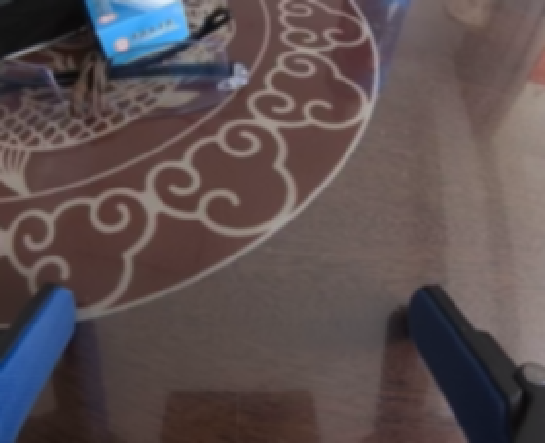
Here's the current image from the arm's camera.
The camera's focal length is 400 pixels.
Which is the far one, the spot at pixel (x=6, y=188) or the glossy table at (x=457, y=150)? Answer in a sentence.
Depth comparison of the spot at pixel (x=6, y=188) and the glossy table at (x=457, y=150): the farther is the glossy table at (x=457, y=150).
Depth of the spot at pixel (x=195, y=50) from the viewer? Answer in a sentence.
Seen from the camera, the spot at pixel (x=195, y=50) lies at a depth of 177 millimetres.
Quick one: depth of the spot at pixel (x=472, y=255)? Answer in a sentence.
The picture puts the spot at pixel (x=472, y=255) at a depth of 132 millimetres.
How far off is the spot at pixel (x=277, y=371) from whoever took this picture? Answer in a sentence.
In camera coordinates, the spot at pixel (x=277, y=371) has a depth of 110 millimetres.
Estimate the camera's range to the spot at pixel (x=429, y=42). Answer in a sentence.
The spot at pixel (x=429, y=42) sits 196 millimetres from the camera.
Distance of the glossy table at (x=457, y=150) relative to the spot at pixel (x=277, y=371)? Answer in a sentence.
A straight line from the spot at pixel (x=277, y=371) to the glossy table at (x=457, y=150) would be 116 millimetres long.
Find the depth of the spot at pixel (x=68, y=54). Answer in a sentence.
The spot at pixel (x=68, y=54) has a depth from the camera of 173 millimetres.
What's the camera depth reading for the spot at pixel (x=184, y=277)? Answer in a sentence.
The camera's distance to the spot at pixel (x=184, y=277) comes out to 122 millimetres.
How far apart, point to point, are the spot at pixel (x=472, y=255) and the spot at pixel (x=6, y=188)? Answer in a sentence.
The spot at pixel (x=472, y=255) and the spot at pixel (x=6, y=188) sit about 181 millimetres from each other.
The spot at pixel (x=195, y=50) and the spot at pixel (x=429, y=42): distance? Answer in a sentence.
The actual distance between the spot at pixel (x=195, y=50) and the spot at pixel (x=429, y=42) is close to 131 millimetres.
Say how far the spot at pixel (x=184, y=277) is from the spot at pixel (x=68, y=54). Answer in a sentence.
The spot at pixel (x=184, y=277) and the spot at pixel (x=68, y=54) are 139 millimetres apart.
